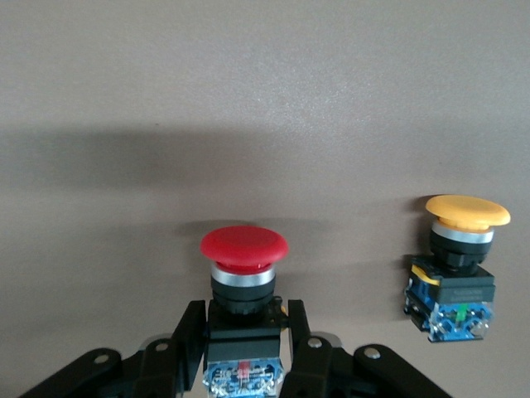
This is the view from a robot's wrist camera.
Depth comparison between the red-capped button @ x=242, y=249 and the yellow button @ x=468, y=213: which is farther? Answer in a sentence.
The yellow button is further.

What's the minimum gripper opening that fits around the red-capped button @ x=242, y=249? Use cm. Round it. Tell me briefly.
Maybe 4cm.

